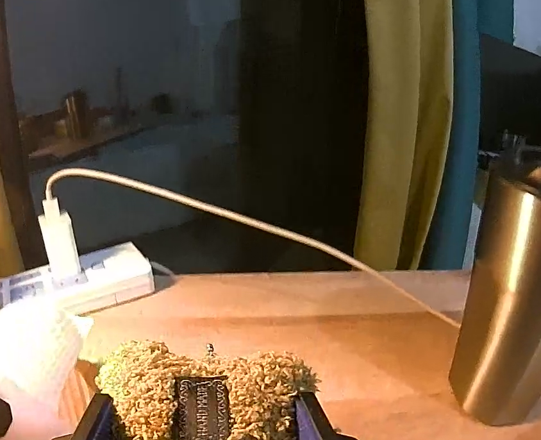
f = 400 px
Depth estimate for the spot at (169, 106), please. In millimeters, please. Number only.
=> 695
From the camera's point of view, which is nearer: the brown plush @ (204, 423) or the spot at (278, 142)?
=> brown plush @ (204, 423)
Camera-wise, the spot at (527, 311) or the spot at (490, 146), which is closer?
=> spot at (527, 311)
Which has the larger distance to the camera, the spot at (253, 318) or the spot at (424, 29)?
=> spot at (424, 29)
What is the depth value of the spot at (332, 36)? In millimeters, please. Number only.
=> 766
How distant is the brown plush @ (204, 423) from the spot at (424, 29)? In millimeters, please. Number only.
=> 836
